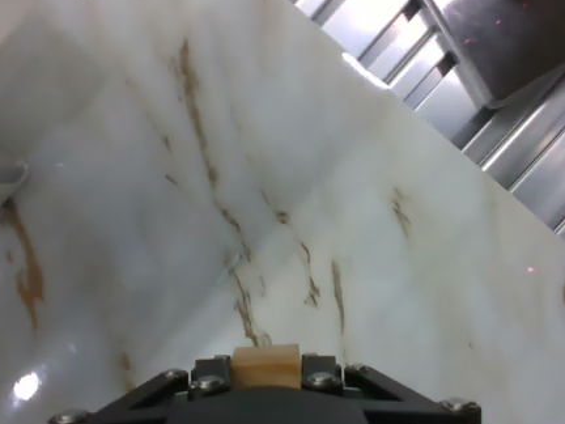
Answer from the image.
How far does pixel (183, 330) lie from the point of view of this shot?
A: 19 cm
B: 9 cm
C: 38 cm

C

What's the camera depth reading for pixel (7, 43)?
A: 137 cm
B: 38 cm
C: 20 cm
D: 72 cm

B

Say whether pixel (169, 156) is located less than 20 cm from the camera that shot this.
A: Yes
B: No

B

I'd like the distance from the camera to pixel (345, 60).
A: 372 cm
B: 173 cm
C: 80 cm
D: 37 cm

D

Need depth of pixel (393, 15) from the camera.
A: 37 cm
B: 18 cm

A

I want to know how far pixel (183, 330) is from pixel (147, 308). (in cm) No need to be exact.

3 cm

